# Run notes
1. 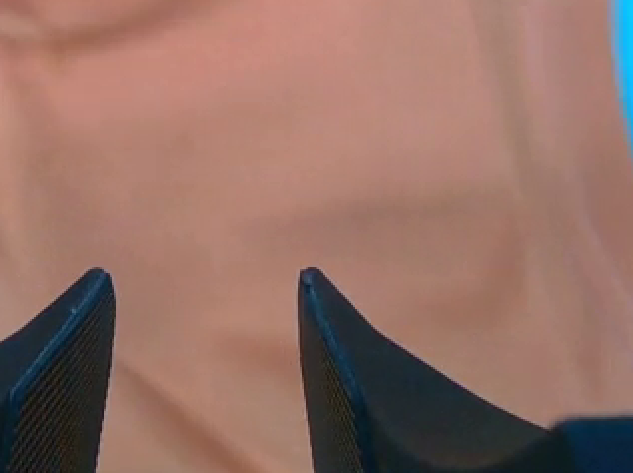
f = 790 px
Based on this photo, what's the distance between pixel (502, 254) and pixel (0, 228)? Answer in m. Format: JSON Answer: {"result_m": 0.146}
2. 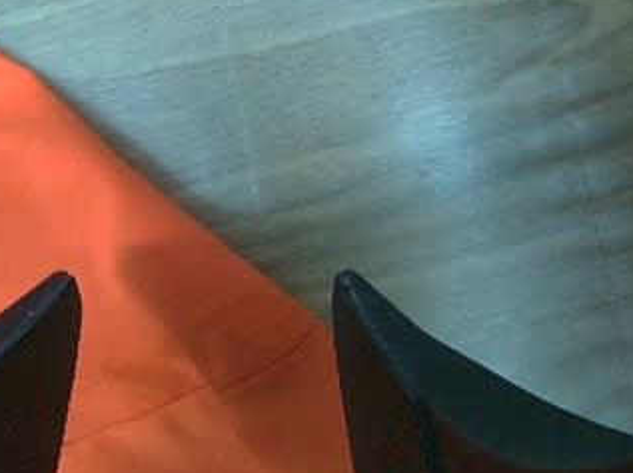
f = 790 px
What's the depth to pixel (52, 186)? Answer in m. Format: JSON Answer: {"result_m": 0.176}
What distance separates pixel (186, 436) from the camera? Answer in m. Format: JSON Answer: {"result_m": 0.179}
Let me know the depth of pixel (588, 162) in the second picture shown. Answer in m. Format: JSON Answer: {"result_m": 0.174}
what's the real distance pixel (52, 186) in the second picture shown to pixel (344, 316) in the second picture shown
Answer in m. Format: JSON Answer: {"result_m": 0.079}
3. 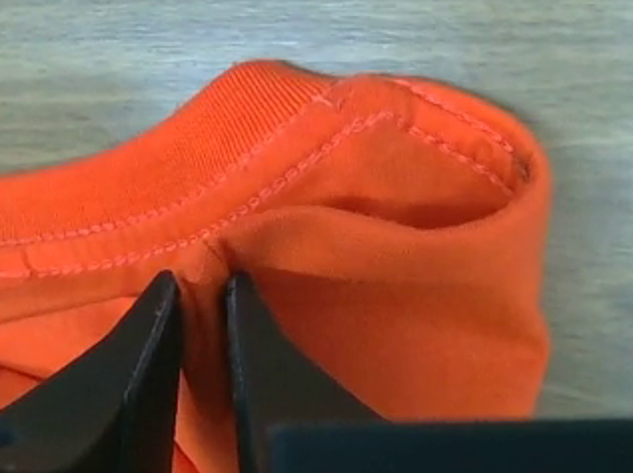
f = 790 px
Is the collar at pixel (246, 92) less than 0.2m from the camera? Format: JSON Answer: {"result": true}
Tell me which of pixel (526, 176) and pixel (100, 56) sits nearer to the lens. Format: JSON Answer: {"result": "pixel (526, 176)"}
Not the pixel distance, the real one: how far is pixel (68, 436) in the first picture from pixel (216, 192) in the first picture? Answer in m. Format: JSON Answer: {"result_m": 0.124}
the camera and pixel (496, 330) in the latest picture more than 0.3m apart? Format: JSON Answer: {"result": false}
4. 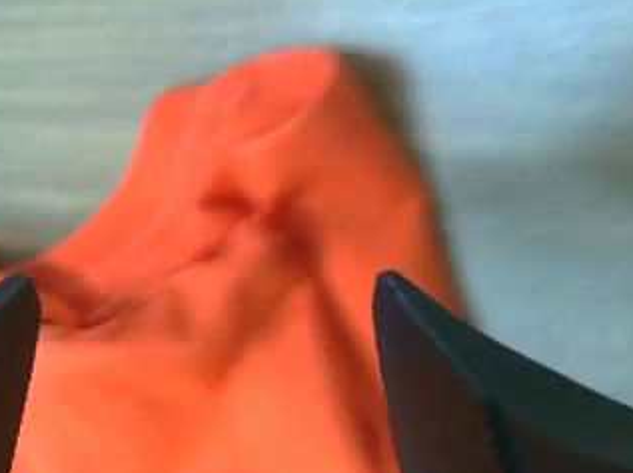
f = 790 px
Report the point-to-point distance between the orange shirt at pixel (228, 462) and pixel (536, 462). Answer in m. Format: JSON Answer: {"result_m": 0.172}
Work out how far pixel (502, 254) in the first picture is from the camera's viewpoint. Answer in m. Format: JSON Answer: {"result_m": 0.228}
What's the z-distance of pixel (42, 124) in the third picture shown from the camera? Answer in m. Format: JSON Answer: {"result_m": 0.184}
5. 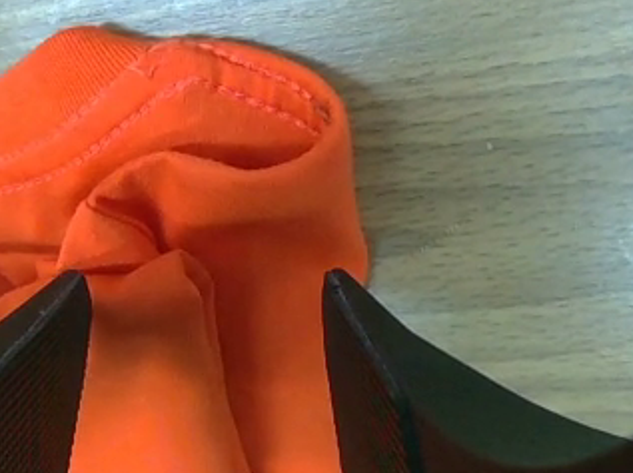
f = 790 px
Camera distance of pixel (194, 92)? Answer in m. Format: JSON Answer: {"result_m": 0.165}
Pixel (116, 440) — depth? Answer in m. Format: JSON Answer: {"result_m": 0.175}
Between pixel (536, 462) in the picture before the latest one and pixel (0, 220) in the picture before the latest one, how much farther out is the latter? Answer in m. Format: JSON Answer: {"result_m": 0.236}
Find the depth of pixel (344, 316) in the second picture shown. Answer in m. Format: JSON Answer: {"result_m": 0.139}
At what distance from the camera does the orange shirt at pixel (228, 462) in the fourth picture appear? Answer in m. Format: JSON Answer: {"result_m": 0.232}
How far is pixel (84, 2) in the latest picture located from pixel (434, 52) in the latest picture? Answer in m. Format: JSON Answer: {"result_m": 0.080}
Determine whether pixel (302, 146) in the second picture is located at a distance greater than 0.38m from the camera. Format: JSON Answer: {"result": false}
